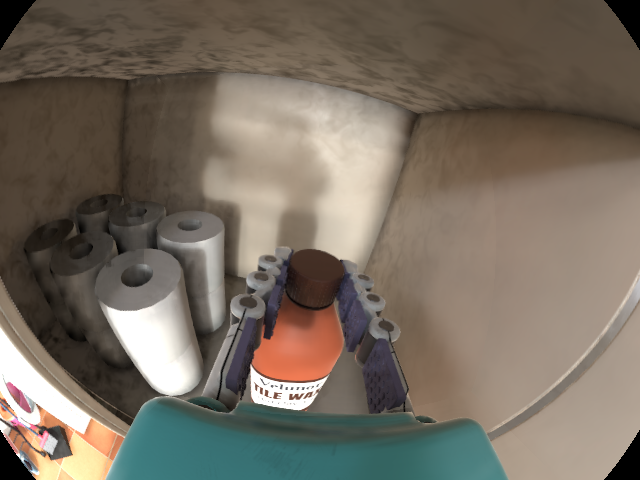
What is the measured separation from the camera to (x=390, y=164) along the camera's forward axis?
1.298 ft

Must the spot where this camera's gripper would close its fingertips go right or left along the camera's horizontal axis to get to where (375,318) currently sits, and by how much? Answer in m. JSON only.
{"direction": "right", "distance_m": 0.030}

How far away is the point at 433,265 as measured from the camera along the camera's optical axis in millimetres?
247

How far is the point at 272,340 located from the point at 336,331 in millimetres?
48

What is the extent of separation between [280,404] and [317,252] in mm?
185

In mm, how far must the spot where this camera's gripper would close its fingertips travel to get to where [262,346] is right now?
67

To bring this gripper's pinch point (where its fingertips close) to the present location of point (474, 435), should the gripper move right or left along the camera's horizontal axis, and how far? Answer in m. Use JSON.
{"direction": "right", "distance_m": 0.040}

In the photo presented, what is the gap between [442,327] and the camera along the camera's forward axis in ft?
0.66

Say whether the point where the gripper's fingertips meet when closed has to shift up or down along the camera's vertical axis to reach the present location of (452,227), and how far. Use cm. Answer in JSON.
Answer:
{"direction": "up", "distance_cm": 4.1}

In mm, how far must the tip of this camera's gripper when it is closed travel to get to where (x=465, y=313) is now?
150

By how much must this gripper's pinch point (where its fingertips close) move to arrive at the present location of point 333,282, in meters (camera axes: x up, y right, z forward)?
(0.001, 0.012, -0.015)

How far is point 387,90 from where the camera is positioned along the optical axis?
0.27 metres

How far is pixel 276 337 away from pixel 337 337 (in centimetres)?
4.7

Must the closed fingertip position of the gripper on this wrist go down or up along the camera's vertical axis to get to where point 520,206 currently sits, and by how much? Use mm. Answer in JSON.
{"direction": "up", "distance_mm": 53}

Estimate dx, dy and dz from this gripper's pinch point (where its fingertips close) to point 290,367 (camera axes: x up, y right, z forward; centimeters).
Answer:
(-7.4, -1.9, 0.9)

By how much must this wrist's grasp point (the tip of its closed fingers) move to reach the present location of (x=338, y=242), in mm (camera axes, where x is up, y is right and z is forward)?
(21, 43, 326)

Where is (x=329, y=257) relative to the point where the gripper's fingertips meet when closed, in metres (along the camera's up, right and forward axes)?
(0.014, 0.010, 0.005)

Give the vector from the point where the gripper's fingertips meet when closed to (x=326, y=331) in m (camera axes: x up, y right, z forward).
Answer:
(-0.040, 0.009, 0.006)

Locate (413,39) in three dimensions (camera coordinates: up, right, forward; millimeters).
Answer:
(142, 66, 104)

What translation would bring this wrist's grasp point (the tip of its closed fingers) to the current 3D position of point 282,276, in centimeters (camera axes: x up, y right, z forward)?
(0.7, -1.6, -2.9)
